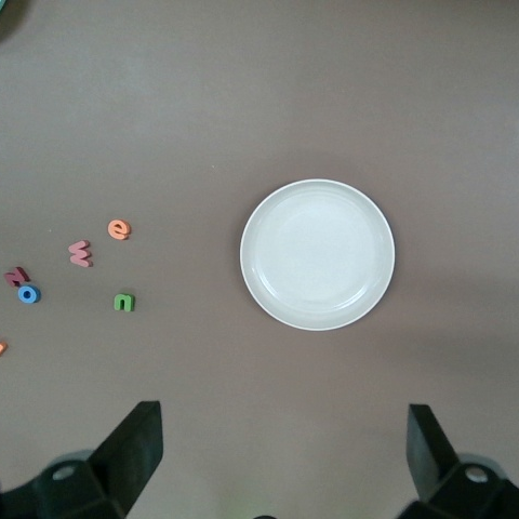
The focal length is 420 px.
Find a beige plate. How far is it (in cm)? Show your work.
Location: (316, 255)
Endpoints: (239, 255), (395, 255)
Apparent size = 395 - 239 = 156 px
True size ≈ 20.0 cm
Distance = focal length × true size / apparent size = 420 × 20.0 / 156 = 53.8 cm
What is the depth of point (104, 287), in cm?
57.7
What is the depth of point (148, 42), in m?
0.51
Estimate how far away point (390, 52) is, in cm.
50.5
